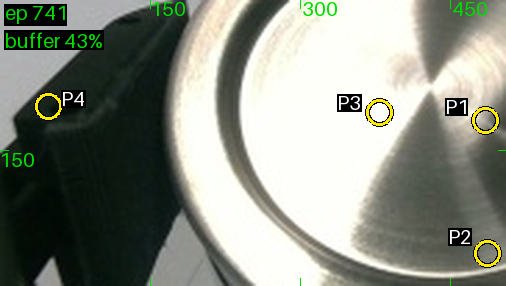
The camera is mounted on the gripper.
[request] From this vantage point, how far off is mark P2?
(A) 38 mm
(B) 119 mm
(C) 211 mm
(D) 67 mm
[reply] (D) 67 mm
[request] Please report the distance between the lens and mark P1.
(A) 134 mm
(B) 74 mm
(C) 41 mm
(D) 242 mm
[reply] (B) 74 mm
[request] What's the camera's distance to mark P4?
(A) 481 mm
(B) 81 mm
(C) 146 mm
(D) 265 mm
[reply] (B) 81 mm
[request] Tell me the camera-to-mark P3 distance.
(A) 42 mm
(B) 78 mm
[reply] (B) 78 mm
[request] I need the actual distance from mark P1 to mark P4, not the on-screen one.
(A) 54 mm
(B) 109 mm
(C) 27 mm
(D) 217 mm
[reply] (A) 54 mm
